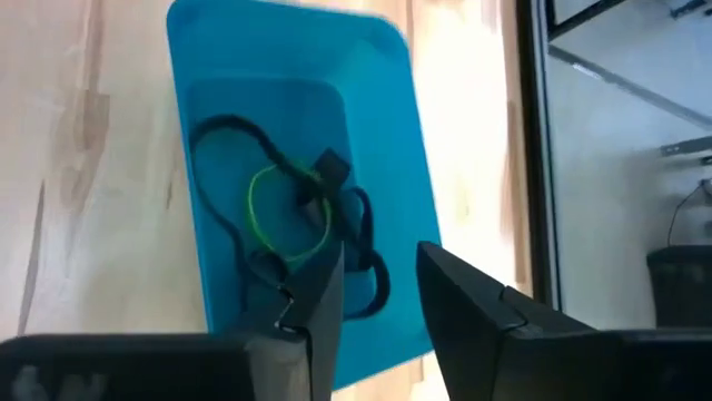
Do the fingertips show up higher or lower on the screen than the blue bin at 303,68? lower
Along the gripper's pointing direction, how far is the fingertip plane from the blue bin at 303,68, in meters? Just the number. 0.154
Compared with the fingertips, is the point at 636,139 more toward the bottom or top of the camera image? top
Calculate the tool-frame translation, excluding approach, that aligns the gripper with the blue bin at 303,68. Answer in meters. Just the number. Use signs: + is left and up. [+0.044, +0.052]
